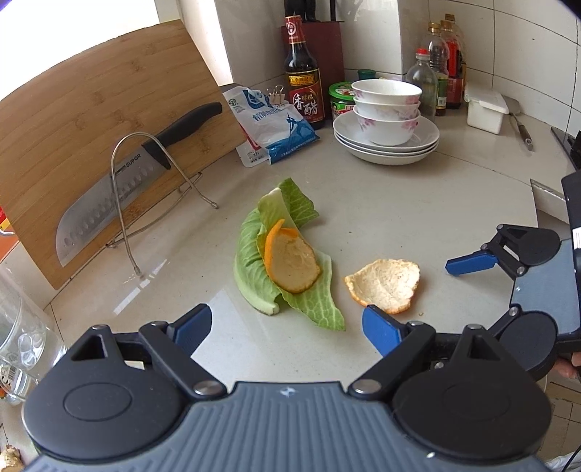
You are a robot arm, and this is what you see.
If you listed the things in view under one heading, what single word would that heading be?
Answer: Kitchenware
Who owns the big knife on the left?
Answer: The photo doesn't show who owns it, so I can't tell.
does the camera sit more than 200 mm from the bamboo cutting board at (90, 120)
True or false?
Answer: True.
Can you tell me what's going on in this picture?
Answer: A black gripper hangs over a light kitchen counter with green leaves and two tan, flat pieces on it, with a large knife by a wooden board on the left, bottles and stacked dishes at the back, and another robotic device on the right.
